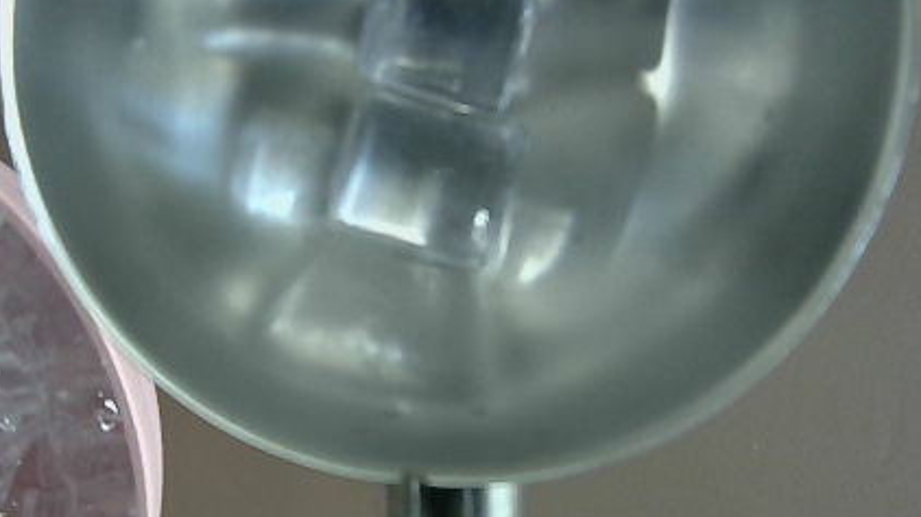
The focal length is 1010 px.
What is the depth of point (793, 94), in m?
0.11
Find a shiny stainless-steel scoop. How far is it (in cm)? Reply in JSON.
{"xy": [459, 107], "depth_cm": 11.1}
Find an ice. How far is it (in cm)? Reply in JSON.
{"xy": [448, 14], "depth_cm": 11.1}
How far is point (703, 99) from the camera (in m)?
0.11
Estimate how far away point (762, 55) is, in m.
0.11
